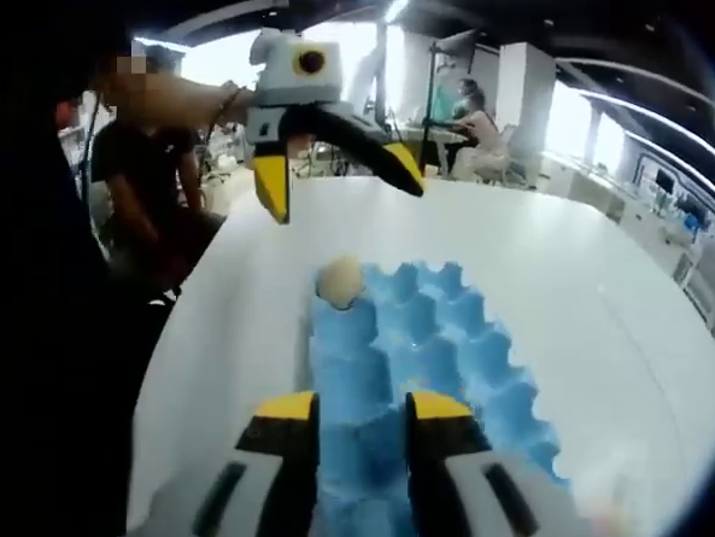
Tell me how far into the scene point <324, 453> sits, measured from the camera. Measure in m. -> approximately 0.107 m
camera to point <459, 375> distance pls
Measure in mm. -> approximately 138 mm
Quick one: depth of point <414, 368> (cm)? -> approximately 15.0 cm
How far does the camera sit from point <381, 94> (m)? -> approximately 0.627 m
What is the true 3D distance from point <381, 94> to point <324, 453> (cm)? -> approximately 81.1 cm
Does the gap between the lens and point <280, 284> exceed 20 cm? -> yes
